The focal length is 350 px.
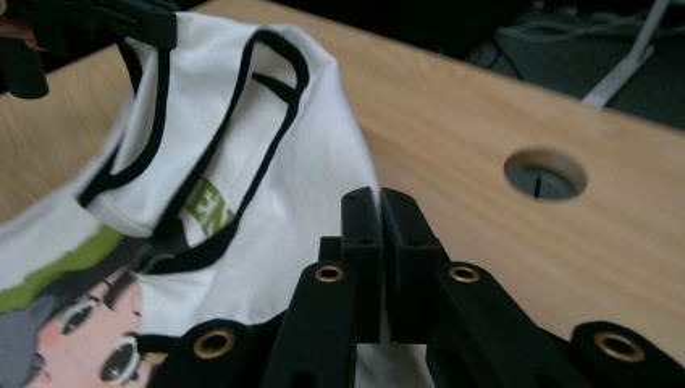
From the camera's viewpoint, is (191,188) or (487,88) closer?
(191,188)

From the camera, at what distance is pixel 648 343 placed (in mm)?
55

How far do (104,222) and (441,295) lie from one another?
0.273 metres

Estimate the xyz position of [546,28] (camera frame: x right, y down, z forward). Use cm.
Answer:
(98.8, -79.7, 167.9)

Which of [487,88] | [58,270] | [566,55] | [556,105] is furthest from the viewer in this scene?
[566,55]

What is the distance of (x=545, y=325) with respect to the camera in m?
0.170

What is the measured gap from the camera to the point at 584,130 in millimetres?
252

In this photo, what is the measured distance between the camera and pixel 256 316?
184 millimetres

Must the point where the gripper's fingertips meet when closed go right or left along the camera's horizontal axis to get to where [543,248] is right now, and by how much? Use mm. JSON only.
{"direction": "right", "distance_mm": 105}

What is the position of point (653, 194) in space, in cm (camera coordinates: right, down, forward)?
(18.6, 0.1, 20.8)

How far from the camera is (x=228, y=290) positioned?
0.201 m

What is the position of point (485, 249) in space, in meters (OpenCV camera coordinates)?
(0.083, 0.032, 0.202)

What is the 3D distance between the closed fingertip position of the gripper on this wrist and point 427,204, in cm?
12.7

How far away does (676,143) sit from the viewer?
0.232 metres

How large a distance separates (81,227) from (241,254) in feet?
0.467

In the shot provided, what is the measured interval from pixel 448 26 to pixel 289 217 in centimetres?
144.9

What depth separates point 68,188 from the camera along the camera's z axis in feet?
0.944

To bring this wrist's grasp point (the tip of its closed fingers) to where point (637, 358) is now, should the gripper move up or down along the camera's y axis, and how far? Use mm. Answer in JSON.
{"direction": "down", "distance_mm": 18}

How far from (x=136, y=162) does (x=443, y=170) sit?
8.68 inches

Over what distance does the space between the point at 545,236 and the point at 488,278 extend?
159mm

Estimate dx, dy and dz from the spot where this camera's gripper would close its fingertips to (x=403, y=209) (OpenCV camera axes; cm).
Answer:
(0.7, -0.2, -1.9)

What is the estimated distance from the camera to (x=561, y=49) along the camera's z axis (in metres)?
1.544

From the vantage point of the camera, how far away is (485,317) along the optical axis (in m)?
0.058

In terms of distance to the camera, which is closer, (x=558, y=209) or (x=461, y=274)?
(x=461, y=274)

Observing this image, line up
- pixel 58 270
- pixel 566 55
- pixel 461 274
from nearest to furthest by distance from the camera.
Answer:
pixel 461 274 < pixel 58 270 < pixel 566 55

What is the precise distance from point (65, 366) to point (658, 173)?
36.5 centimetres

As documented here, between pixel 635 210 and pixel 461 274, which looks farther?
pixel 635 210
